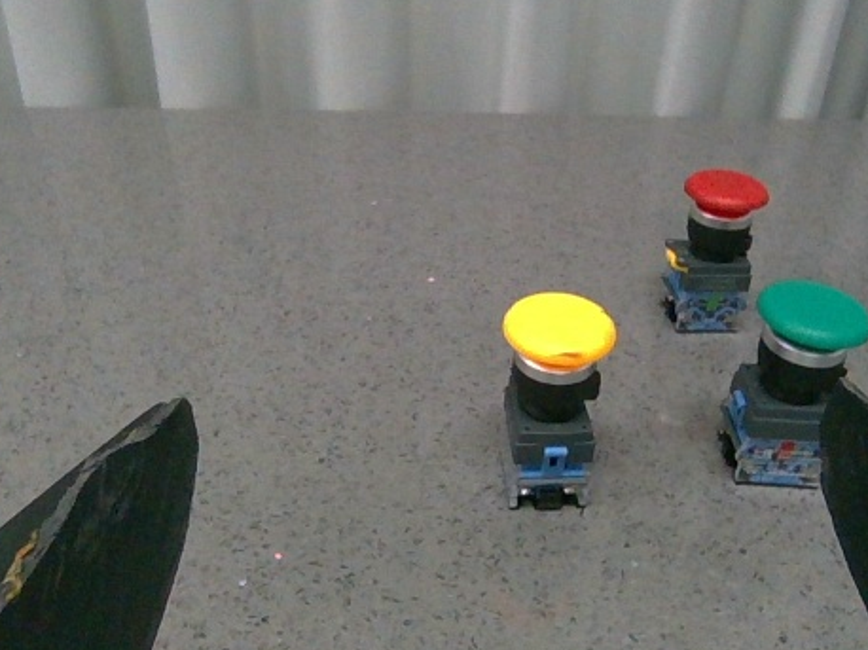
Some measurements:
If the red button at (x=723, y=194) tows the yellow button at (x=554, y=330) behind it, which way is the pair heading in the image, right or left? right
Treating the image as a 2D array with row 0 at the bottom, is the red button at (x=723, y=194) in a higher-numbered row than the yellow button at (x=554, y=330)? yes
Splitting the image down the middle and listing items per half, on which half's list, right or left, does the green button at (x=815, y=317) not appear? left
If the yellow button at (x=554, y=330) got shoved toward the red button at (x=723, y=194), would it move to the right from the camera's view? yes
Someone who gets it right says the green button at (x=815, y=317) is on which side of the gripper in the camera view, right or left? right
